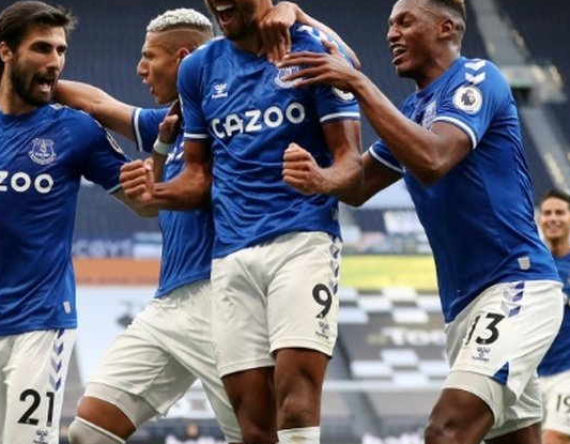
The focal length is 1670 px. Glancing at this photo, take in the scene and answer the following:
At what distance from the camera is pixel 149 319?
21.9 feet

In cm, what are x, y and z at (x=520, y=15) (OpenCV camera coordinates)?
(665, -584, 4786)

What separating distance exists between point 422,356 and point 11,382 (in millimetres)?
28172

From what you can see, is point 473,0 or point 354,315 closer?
point 354,315

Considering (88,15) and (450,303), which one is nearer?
(450,303)

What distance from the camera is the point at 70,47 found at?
4578cm

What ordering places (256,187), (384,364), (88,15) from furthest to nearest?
1. (88,15)
2. (384,364)
3. (256,187)

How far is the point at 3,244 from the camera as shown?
6.60m

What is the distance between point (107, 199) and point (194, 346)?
34400 mm

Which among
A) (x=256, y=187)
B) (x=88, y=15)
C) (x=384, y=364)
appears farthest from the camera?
(x=88, y=15)

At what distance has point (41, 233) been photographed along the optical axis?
21.8 feet

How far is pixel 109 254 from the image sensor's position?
1409 inches

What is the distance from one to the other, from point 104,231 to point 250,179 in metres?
32.5

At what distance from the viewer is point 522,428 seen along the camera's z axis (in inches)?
238

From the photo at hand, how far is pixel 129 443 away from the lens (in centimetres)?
3189

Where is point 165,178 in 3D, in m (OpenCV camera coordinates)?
(-0.48, -0.17, 6.63)

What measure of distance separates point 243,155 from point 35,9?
1221 mm

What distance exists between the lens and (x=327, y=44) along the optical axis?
235 inches

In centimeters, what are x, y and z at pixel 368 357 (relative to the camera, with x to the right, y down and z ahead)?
(170, 277, 3410)

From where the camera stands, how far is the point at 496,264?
5.94 m

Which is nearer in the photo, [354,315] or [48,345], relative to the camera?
[48,345]

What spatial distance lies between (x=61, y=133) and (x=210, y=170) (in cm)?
81

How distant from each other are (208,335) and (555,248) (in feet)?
19.6
